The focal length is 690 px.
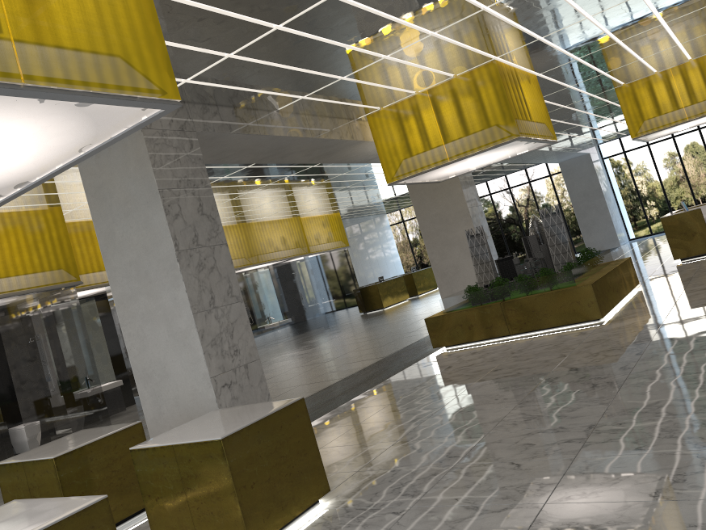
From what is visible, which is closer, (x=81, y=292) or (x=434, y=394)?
(x=434, y=394)

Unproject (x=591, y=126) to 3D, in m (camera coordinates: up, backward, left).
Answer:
(6.19, -34.44, -10.28)

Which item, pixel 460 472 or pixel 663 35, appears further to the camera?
pixel 663 35

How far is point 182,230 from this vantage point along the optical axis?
10547 mm

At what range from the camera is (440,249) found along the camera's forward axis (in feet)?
75.8

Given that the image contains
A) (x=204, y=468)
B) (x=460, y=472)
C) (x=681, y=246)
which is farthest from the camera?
(x=681, y=246)

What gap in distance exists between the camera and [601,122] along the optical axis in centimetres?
3398

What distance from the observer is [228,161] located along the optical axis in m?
14.8

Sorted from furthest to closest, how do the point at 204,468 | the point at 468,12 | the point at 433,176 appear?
the point at 433,176, the point at 468,12, the point at 204,468

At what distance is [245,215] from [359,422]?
18.5 m

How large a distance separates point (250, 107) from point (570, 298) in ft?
25.9

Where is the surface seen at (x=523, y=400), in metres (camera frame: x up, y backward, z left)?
(-1.88, -10.49, -2.26)

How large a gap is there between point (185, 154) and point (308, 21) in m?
2.92

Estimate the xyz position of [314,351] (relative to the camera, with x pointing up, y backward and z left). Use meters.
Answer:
(-3.14, -25.38, 1.41)

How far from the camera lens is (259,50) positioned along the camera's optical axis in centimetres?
1032

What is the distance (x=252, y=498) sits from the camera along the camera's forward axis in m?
6.52

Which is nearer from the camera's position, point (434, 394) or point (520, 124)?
point (434, 394)

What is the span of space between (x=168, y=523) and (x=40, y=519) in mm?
2261

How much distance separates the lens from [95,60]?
509 cm

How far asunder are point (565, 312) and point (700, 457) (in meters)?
9.48

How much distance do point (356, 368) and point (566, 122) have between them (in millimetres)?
17148

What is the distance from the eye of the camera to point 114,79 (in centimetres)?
522

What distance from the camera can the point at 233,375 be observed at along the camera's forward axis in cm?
1074
